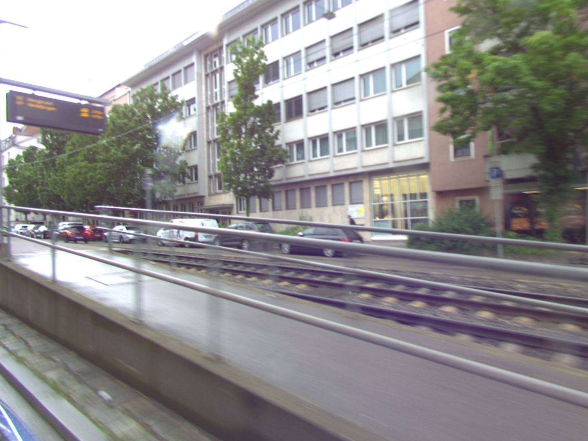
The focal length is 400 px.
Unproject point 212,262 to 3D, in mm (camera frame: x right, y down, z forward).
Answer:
(-3116, 1575, 15795)

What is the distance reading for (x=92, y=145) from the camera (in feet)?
131

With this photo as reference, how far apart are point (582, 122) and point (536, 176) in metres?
4.75

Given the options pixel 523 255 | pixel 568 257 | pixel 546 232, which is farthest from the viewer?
pixel 546 232

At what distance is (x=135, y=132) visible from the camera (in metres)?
33.4

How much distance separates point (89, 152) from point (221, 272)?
3192 centimetres

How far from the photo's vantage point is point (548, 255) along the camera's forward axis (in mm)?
13819

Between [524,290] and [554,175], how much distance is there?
717 cm

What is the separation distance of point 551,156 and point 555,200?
159 cm

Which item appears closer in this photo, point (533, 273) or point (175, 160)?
point (533, 273)

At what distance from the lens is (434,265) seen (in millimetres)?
15332

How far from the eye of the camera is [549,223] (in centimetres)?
1422

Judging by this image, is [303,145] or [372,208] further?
[303,145]

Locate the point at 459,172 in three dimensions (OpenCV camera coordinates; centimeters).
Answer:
(851, -240, 2003)

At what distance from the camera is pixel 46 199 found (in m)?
50.2

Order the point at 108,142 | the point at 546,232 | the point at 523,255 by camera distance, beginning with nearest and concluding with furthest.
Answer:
1. the point at 523,255
2. the point at 546,232
3. the point at 108,142

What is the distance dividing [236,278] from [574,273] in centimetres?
1066

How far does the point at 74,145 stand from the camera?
4614cm

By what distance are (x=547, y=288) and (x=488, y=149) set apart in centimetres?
1221

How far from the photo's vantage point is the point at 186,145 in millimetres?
34129

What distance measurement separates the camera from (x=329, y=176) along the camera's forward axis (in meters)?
26.1

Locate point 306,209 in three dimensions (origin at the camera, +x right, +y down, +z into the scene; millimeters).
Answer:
(944, -811, 28712)

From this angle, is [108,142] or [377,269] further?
[108,142]
